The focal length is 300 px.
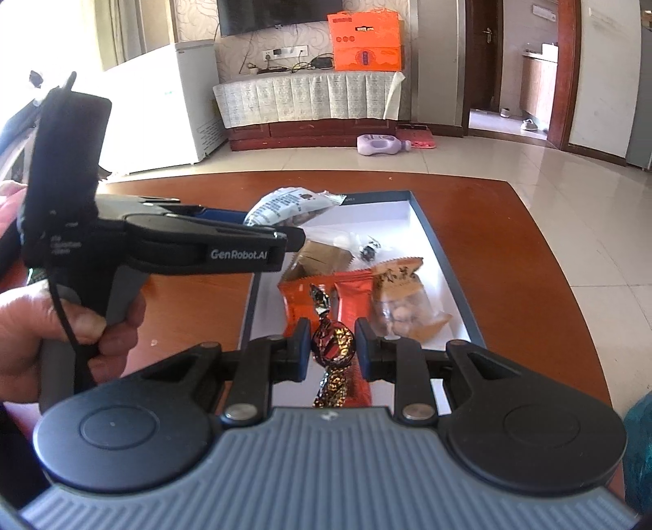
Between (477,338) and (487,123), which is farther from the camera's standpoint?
(487,123)

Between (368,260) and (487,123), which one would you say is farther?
(487,123)

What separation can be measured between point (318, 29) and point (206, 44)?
836mm

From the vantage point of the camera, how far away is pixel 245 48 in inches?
75.41

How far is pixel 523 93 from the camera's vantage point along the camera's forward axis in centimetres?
267.1

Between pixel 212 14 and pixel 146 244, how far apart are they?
2638 millimetres

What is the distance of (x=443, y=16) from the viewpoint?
1.538 m

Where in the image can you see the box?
[439,297]

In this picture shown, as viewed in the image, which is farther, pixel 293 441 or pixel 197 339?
pixel 197 339

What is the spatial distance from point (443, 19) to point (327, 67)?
93.0 cm

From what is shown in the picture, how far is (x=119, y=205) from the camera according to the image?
14.5 cm

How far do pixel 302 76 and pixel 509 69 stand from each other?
2673 millimetres

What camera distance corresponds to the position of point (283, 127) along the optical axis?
1.915 m

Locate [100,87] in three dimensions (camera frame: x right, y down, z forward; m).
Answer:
(-1.733, -1.225, 1.517)

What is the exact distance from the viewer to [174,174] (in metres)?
1.875

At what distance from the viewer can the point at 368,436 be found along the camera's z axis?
0.171ft

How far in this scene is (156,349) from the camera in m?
0.250

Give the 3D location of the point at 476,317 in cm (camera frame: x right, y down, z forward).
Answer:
(13.7, 6.3, 26.0)

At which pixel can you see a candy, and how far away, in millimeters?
(332, 347), 124 millimeters
